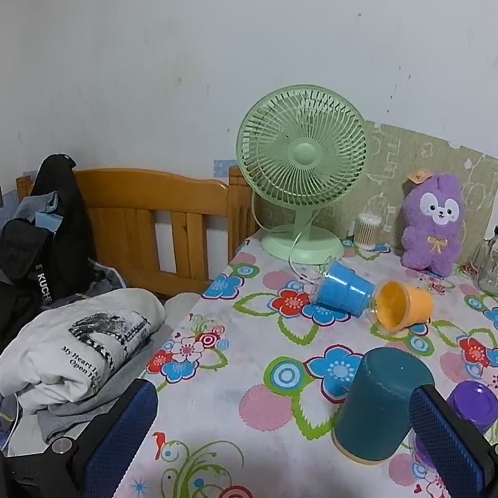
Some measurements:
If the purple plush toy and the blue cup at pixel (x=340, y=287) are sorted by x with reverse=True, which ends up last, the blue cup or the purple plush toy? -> The blue cup.
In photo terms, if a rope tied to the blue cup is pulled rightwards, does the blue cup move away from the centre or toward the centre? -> Away from the centre.
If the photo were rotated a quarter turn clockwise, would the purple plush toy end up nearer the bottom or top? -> Bottom.
